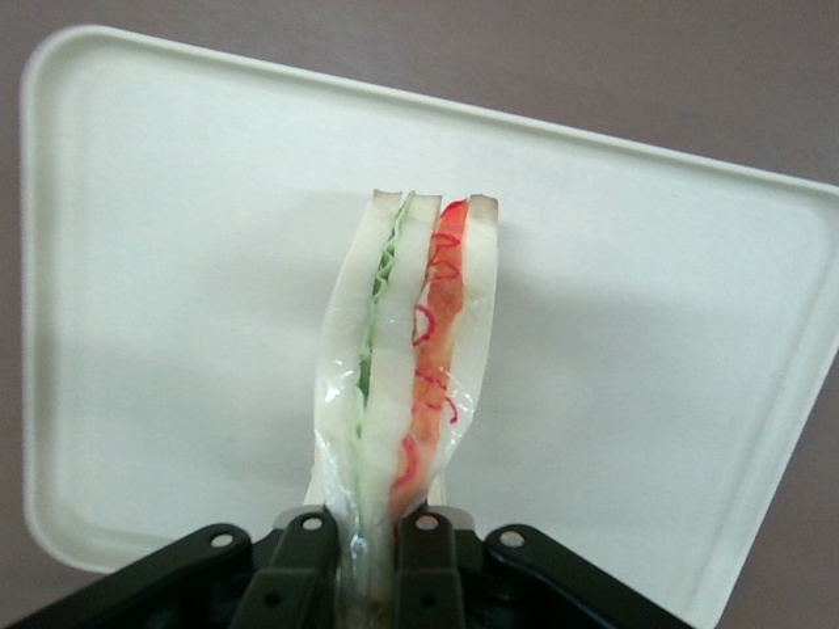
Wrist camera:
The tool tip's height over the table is 9 cm.
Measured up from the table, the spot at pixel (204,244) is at 0 cm.
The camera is 24 cm above the table.
